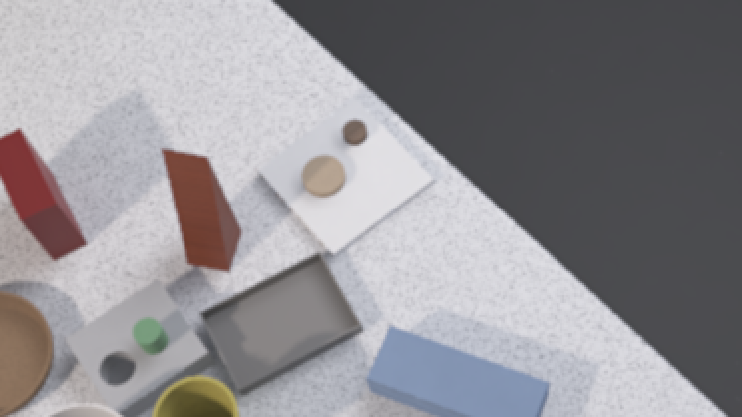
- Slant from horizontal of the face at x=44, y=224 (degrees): 90°
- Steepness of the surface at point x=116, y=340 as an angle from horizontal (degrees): 1°
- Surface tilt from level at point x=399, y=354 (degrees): 0°
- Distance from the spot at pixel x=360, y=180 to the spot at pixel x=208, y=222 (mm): 151 mm
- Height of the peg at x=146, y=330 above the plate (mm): 26 mm
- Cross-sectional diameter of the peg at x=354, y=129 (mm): 24 mm
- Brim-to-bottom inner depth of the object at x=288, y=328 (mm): 15 mm
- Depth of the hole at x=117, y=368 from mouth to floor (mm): 24 mm
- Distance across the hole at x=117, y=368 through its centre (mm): 31 mm
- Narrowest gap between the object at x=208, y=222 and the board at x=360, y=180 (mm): 47 mm
